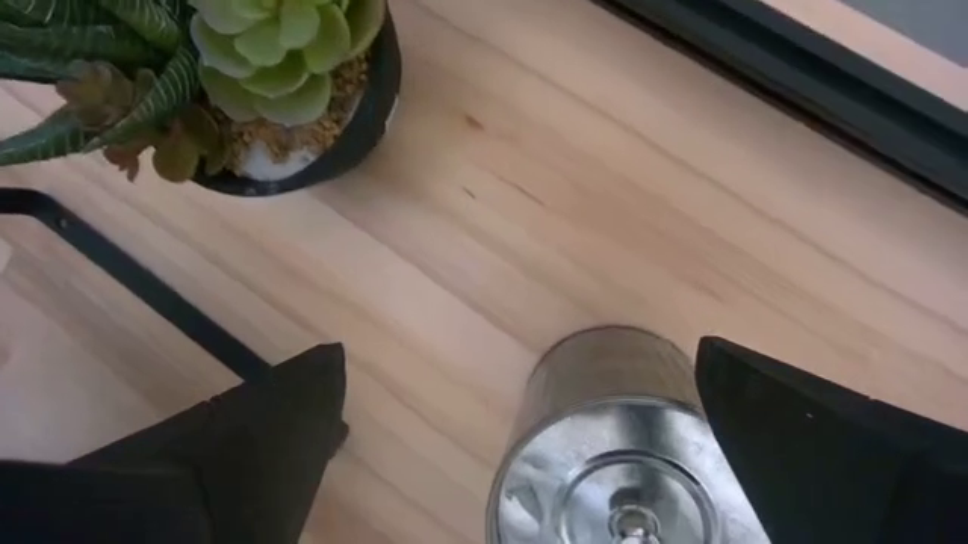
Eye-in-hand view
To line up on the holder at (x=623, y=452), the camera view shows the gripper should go down.
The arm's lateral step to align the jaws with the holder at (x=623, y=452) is 2.4 cm to the right.
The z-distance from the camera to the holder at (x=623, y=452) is 11.6 cm.
